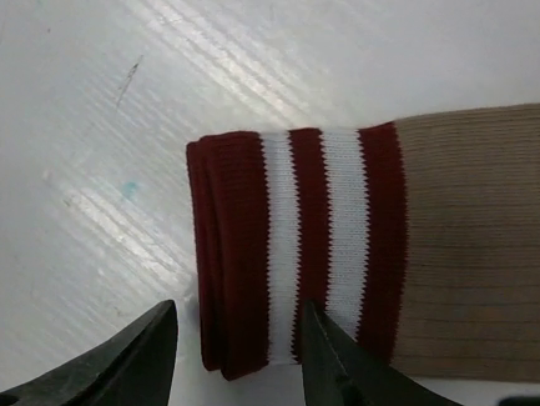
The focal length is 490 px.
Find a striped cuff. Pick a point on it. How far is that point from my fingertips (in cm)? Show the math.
Where the fingertips would meet: at (236, 315), depth ≈ 14.9 cm
Striped cuff: at (301, 207), depth ≈ 13.7 cm
Forward = object depth - fingertip depth = 13.7 - 14.9 = -1.2 cm
Right of the fingertips ≈ 1.8 cm
Down from the fingertips ≈ -3.1 cm
Straight-line distance = √(forward² + right² + down²) = √((-1.2)² + 1.8² + (-3.1)²) = 3.8 cm
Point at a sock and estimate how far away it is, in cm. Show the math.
Location: (470, 241)
Edge pixels: (414, 118), (427, 375)
Size in the image = √((427 - 414)² + (375 - 118)²) = 257 px
Real size ≈ 7.5 cm
Distance from the camera = focal length · real size / size in the image = 490 · 7.5 / 257 = 14.3 cm
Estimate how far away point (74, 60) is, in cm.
14.9
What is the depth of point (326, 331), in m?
0.116
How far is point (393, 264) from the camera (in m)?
0.139
